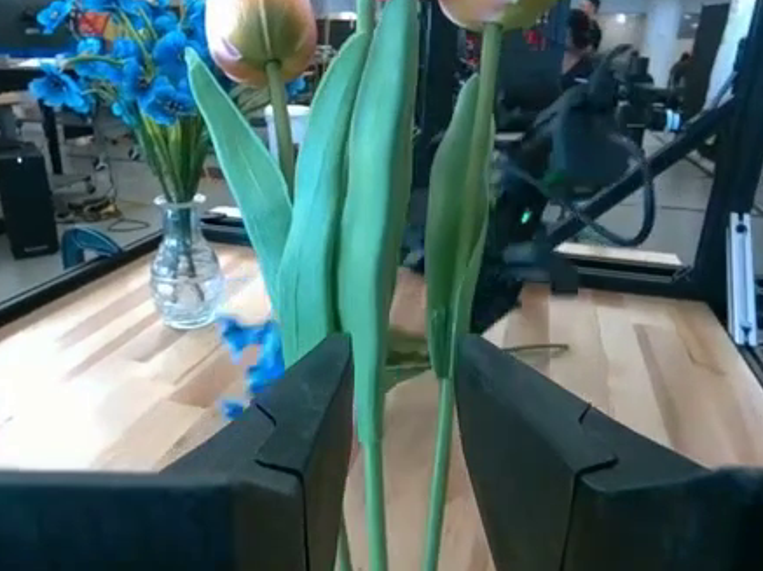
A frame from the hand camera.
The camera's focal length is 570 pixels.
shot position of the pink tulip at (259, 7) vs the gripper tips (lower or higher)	Higher.
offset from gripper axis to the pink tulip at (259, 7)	Left by 3.7 cm and up by 6.9 cm.
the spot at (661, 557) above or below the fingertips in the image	Below.
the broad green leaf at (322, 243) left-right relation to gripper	Left.
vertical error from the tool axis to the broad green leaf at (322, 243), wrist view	Up by 1.4 cm.
